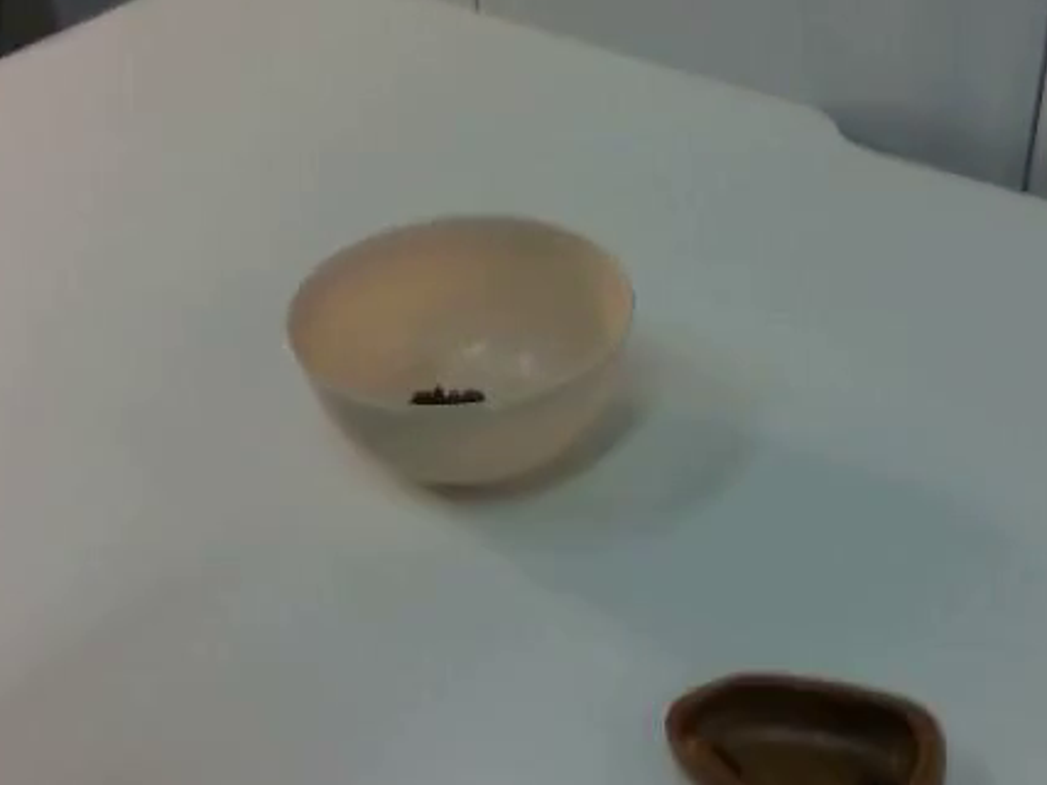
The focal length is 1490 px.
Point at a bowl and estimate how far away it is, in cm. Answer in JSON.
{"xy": [462, 344], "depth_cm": 68.4}
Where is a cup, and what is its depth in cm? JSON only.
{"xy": [807, 771], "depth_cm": 51.1}
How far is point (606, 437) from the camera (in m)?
0.659
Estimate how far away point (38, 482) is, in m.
0.647
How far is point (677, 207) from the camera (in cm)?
80.9
